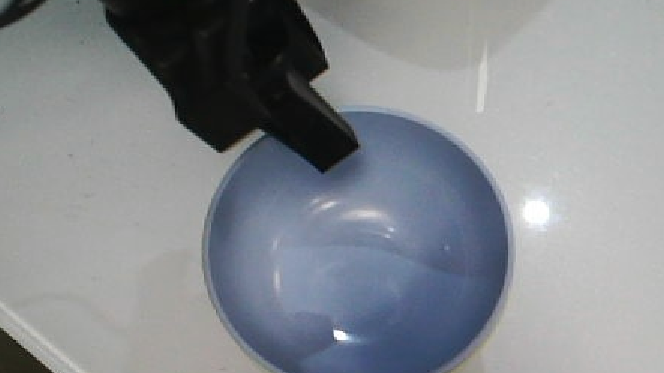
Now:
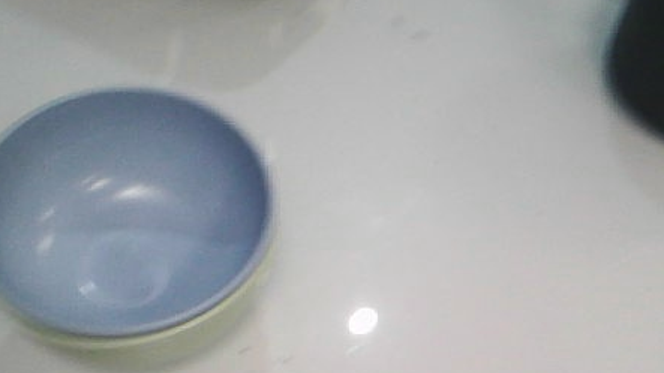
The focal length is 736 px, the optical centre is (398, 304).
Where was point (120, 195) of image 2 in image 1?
[347, 214]
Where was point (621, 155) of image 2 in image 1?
out of view
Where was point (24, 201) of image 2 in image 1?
[261, 226]
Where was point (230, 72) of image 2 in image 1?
[458, 48]
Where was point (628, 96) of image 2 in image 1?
out of view
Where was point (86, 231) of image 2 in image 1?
[315, 252]
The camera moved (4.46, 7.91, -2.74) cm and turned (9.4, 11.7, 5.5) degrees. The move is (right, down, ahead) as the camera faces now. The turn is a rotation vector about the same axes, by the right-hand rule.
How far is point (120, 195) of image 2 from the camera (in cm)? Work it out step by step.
In image 1: (347, 214)
Lens distortion: small
Without the rotation = (347, 214) rotated by (-9.4, -11.7, -5.5) degrees = (189, 347)
Parallax in y = 347 - 195 = 152 px
Pixels from centre = 347 - 304 = 43 px
Depth = (focal length * move down - pixels from centre * move ahead) / parallax = (736 * 7.91 - 43 * (-2.74)) / 152 = (5821.76 - (-117.82)) / 152 = 5939.58 / 152 = 39.1 cm
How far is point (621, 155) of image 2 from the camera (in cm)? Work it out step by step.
In image 1: out of view, so can't triangulate
Estimated depth ~ 49.6 cm
